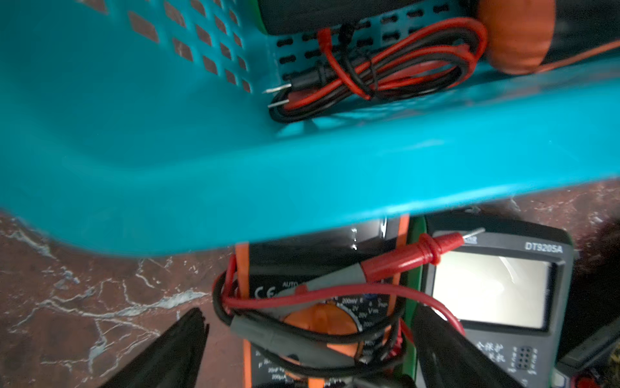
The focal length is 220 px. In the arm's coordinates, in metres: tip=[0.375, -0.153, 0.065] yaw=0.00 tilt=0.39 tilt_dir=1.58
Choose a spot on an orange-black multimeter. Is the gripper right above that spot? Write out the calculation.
Orange-black multimeter: at (322, 317)
Where the gripper would land: (309, 315)
Gap right in the picture ≈ 0.005 m
Gap up in the picture ≈ -0.004 m
Picture right, in the arm's axes = (cos(yaw), sin(yaw)) = (cos(0.00), sin(0.00)) = (1.000, 0.000)
Picture up, in the arm's axes = (-sin(yaw), cos(yaw)) = (0.000, 1.000)
Move = gap right * picture right + gap up * picture up = 0.005 * (1.000, 0.000) + (-0.004) * (0.000, 1.000) = (0.005, -0.004) m
New position = tip + move = (0.375, -0.153) + (0.005, -0.004) = (0.380, -0.157) m
Distance to move = sqrt(0.005^2 + (-0.004)^2) = 0.006 m
Lined up (within 0.02 m)? 0.006 < 0.02, so yes
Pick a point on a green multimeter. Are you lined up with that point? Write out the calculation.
Green multimeter: at (496, 292)
Where the gripper would land: (309, 315)
Gap right in the picture ≈ 0.101 m
Gap up in the picture ≈ -0.002 m
Picture right, in the arm's axes = (cos(yaw), sin(yaw)) = (cos(0.00), sin(0.00)) = (1.000, 0.000)
Picture up, in the arm's axes = (-sin(yaw), cos(yaw)) = (0.000, 1.000)
Move = gap right * picture right + gap up * picture up = 0.101 * (1.000, 0.000) + (-0.002) * (0.000, 1.000) = (0.101, -0.002) m
New position = tip + move = (0.375, -0.153) + (0.101, -0.002) = (0.476, -0.155) m
Distance to move = sqrt(0.101^2 + (-0.002)^2) = 0.101 m
Lined up (within 0.02 m)? 0.101 >= 0.02, so no
